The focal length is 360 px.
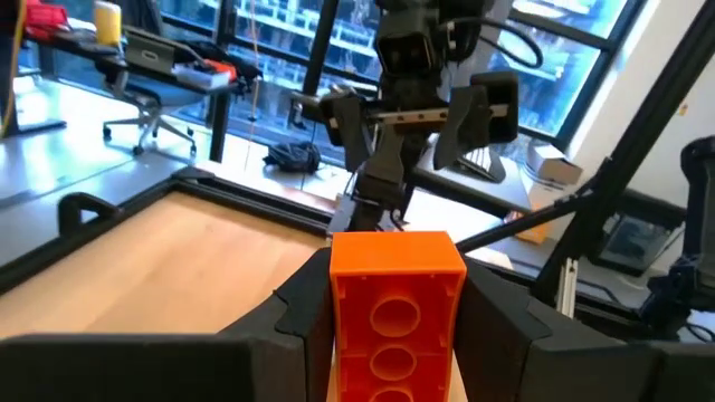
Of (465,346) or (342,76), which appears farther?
(342,76)

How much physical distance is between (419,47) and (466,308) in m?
0.286

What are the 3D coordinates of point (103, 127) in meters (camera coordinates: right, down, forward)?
(-2.036, -0.606, 2.827)

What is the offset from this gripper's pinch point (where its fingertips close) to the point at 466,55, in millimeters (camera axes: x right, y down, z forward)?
(97, -170, 255)

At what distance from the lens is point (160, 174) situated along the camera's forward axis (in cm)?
254.8

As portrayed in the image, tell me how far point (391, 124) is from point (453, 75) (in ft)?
0.270

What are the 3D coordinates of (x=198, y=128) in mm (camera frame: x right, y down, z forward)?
(-1490, -692, 3297)

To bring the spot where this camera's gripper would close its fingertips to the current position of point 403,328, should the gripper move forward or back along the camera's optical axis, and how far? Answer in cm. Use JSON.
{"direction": "back", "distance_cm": 2.3}

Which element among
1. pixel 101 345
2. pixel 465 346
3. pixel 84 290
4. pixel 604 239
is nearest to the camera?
pixel 101 345

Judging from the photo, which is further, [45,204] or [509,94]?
[45,204]

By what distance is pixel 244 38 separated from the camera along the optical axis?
3.260m

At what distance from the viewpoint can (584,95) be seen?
3.004 metres

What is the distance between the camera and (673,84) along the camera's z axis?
20.29 inches

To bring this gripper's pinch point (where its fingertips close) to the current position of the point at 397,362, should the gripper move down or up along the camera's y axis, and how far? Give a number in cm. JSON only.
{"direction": "down", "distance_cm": 2.1}

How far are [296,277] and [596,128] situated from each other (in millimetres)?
3315

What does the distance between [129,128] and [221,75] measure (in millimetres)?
1561

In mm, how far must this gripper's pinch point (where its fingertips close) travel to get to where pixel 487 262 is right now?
676

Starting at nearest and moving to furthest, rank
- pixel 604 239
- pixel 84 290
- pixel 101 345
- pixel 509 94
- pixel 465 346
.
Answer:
pixel 101 345 → pixel 465 346 → pixel 509 94 → pixel 84 290 → pixel 604 239

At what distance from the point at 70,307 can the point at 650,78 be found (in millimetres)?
3404

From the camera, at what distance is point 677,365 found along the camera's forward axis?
3.5 cm

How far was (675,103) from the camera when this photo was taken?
1.721ft

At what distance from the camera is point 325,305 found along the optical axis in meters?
0.075

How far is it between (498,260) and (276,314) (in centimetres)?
76.1

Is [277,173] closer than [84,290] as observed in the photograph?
No

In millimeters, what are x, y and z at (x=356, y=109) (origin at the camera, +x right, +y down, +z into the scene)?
(-4, -92, 354)

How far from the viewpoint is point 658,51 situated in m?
2.515

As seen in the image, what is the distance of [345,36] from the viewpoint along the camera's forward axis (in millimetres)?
3081
